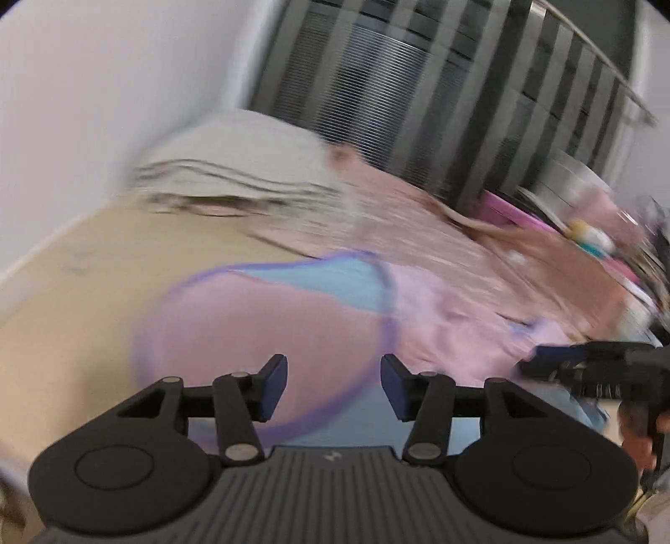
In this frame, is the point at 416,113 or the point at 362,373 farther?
the point at 416,113

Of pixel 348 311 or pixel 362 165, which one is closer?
pixel 348 311

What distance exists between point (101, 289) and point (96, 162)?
0.680ft

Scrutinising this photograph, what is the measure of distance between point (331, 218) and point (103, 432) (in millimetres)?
418

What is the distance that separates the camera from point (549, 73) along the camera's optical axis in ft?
2.262

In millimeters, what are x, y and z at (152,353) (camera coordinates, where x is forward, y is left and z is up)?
(192, 129, -49)

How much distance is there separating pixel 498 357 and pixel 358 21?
91.0cm

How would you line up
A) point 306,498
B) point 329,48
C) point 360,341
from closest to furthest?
point 306,498
point 360,341
point 329,48

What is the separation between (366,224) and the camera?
526 millimetres

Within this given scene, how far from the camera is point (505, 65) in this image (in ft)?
2.337

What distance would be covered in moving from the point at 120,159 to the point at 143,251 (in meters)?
0.194

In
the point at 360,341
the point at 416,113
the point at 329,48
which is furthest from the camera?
the point at 416,113

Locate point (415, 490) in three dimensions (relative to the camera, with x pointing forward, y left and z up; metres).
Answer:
(0.047, -0.015, -0.037)

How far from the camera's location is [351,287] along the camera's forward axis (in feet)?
1.152

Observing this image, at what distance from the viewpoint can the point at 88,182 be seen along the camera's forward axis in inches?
11.61

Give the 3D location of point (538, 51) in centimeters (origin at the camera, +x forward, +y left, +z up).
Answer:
(66.2, -68.8, 78.9)

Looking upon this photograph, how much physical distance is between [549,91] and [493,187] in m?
0.431

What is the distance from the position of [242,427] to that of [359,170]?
0.809 m

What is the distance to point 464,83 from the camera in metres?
0.743

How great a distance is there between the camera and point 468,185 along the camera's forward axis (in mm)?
898

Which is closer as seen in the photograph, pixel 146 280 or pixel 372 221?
pixel 146 280

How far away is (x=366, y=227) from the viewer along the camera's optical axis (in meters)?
0.514

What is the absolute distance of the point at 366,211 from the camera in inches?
24.29
